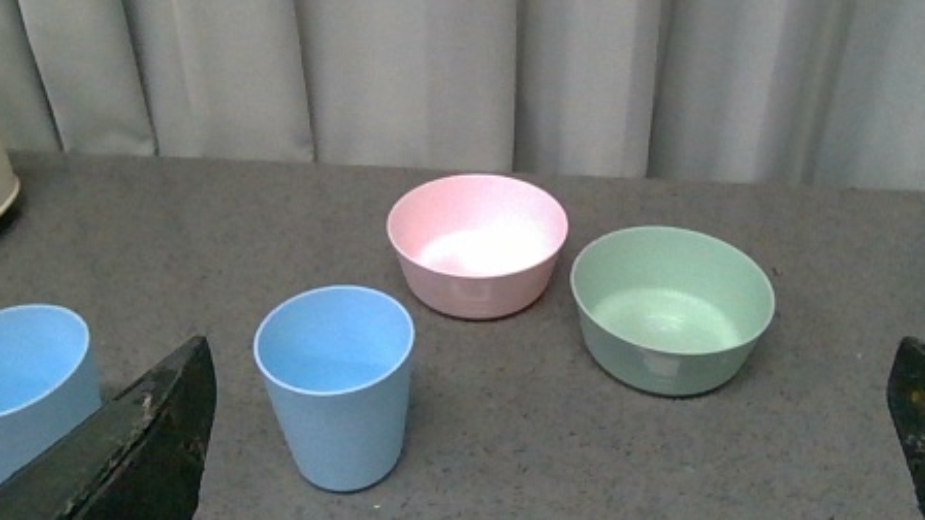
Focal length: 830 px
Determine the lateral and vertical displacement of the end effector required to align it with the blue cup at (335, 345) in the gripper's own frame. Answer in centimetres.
7.8 cm to the left, then 22.5 cm down
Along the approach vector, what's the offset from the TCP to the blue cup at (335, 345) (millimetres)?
254 mm
